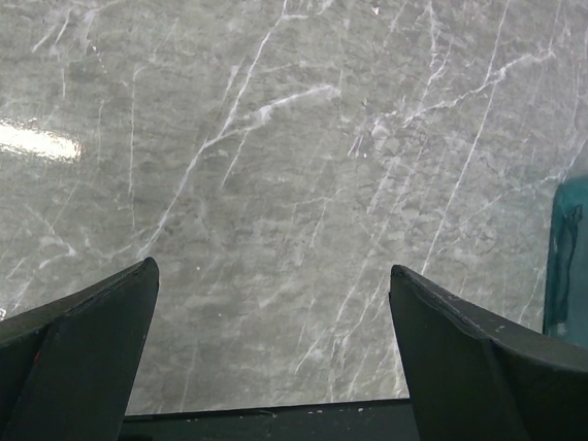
Q1. farther from camera: the point at 134,232 or the point at 286,151?
A1. The point at 286,151.

Q2. farther from camera: the point at 358,261 or the point at 573,76?
A2. The point at 573,76.

Q3. farther from camera: the point at 119,132 or the point at 450,305?
A3. The point at 119,132.

Q4. How far does the point at 333,243 lie from the point of view of this shot?
A4. Approximately 15.9 inches.

Q5. How far is it from the point at 333,243 over to the point at 358,261?
A5. Approximately 1.5 inches.

